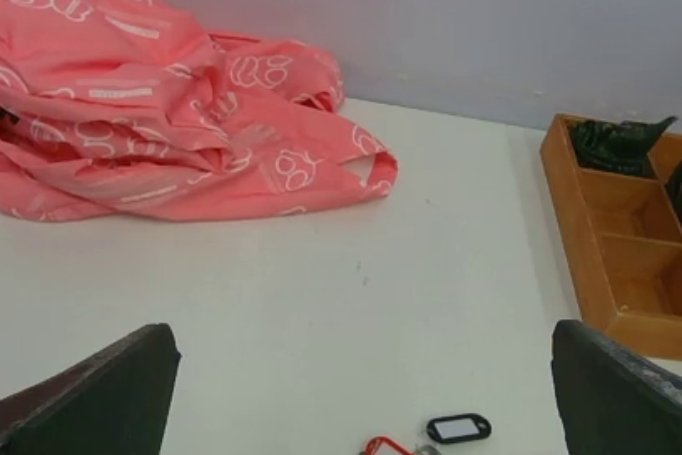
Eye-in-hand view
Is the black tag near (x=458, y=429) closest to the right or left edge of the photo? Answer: right
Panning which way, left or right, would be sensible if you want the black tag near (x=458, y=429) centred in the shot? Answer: right
